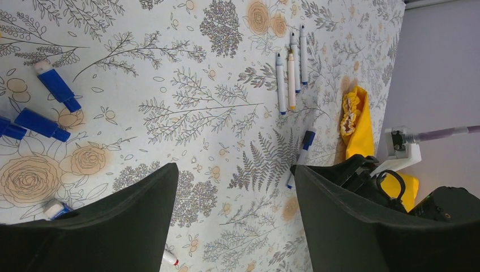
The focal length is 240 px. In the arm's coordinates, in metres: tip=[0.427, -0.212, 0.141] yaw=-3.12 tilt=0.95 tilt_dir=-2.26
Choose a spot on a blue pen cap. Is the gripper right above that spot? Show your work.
Blue pen cap: at (30, 120)
Going straight down, the gripper lands at: (150, 136)
Error right in the picture: about -0.089 m
Error up in the picture: about 0.026 m
Picture right, in the arm's axes = (cos(yaw), sin(yaw)) = (cos(-3.12), sin(-3.12)) = (-1.000, -0.022)
Picture up, in the arm's axes = (-sin(yaw), cos(yaw)) = (0.022, -1.000)
Move = error right * picture right + error up * picture up = -0.089 * (-1.000, -0.022) + 0.026 * (0.022, -1.000) = (0.090, -0.024) m
Goal = tip + move = (0.427, -0.212) + (0.090, -0.024) = (0.517, -0.236) m
Distance to move = sqrt(0.090^2 + (-0.024)^2) = 0.093 m
Lined up (within 0.02 m)? 0.093 >= 0.02, so no
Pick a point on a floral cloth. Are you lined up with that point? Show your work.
Floral cloth: at (164, 62)
Going straight down, the gripper lands at: (150, 136)
Error right in the picture: about 0.019 m
Error up in the picture: about 0.074 m
Picture right, in the arm's axes = (cos(yaw), sin(yaw)) = (cos(-3.12), sin(-3.12)) = (-1.000, -0.022)
Picture up, in the arm's axes = (-sin(yaw), cos(yaw)) = (0.022, -1.000)
Move = error right * picture right + error up * picture up = 0.019 * (-1.000, -0.022) + 0.074 * (0.022, -1.000) = (-0.017, -0.074) m
Goal = tip + move = (0.427, -0.212) + (-0.017, -0.074) = (0.410, -0.286) m
Distance to move = sqrt((-0.017)^2 + (-0.074)^2) = 0.076 m
Lined up (within 0.02 m)? 0.076 >= 0.02, so no
